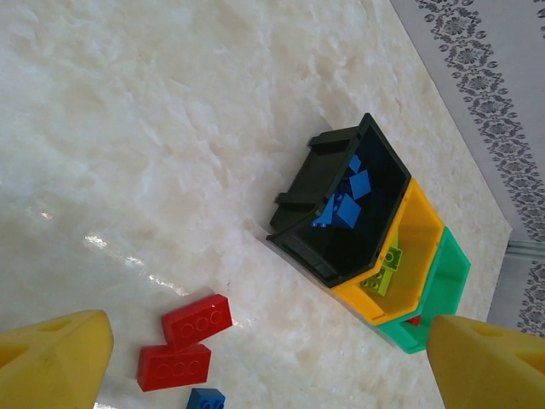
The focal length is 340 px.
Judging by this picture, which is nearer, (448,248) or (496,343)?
(496,343)

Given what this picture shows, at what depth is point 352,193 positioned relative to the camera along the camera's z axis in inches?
17.39

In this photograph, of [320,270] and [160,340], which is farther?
[320,270]

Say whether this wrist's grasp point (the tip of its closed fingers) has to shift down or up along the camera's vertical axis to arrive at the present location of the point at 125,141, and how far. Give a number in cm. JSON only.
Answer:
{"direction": "up", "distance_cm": 9.4}

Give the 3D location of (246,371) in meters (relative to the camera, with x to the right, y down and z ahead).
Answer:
(-0.024, 0.192, 0.389)

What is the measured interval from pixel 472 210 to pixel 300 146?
532 mm

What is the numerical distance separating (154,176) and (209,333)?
6.40 inches

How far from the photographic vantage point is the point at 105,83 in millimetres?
288

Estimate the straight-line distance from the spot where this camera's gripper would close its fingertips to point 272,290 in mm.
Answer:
321

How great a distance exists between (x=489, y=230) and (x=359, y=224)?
557mm

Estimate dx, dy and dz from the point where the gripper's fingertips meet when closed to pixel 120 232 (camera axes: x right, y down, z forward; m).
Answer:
(-0.132, -0.012, 0.206)

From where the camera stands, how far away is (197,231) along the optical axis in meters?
0.34

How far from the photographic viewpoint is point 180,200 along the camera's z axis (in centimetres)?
33.4

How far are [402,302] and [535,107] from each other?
0.42 m

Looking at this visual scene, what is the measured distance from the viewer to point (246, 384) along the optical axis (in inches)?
15.32

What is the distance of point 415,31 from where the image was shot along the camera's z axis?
556 millimetres

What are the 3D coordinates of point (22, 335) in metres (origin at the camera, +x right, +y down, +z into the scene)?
(-0.055, 0.029, 0.075)

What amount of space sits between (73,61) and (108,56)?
2.9cm

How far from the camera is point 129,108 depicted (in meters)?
0.30

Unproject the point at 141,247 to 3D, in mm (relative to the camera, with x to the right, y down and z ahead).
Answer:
(-117, 37, 312)

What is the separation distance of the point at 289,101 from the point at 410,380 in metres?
0.54

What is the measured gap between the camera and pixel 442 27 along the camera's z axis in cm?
53.0

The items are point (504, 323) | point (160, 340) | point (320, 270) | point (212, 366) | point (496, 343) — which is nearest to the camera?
point (496, 343)

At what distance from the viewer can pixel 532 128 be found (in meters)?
0.61

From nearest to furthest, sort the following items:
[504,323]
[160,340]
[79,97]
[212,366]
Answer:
[79,97] < [160,340] < [212,366] < [504,323]

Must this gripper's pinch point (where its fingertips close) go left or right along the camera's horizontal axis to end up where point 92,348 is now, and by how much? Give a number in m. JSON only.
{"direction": "left", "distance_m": 0.046}

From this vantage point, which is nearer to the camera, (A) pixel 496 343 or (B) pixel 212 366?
(A) pixel 496 343
